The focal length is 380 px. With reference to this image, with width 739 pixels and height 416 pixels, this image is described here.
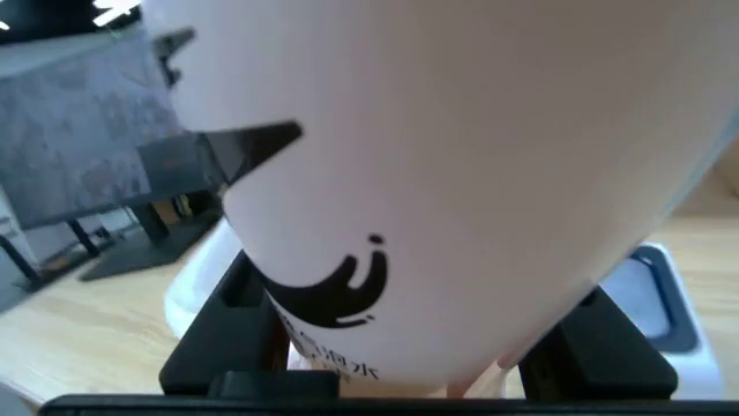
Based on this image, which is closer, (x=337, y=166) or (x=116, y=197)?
(x=337, y=166)

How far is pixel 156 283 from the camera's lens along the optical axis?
61.9cm

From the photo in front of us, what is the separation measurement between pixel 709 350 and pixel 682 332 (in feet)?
0.044

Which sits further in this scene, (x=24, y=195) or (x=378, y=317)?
(x=24, y=195)

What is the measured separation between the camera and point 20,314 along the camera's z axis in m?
0.719

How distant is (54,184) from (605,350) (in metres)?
0.924

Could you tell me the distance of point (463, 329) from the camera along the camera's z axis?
0.204ft

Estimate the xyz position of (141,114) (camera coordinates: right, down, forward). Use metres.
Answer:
(-0.405, -0.162, 0.662)

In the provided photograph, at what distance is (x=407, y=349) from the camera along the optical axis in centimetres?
6.5

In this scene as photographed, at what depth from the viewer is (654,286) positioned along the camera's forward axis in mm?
242

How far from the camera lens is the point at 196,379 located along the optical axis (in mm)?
65

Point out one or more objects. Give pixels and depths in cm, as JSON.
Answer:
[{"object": "bottle", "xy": [463, 150], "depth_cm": 4.3}]

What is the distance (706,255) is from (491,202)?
40.6 centimetres

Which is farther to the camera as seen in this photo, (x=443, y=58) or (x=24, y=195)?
(x=24, y=195)

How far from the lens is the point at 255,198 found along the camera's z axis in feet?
0.174

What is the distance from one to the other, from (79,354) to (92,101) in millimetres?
432

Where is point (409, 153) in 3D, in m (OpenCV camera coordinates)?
(0.005, -0.006, 0.044)

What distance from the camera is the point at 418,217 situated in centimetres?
4.8
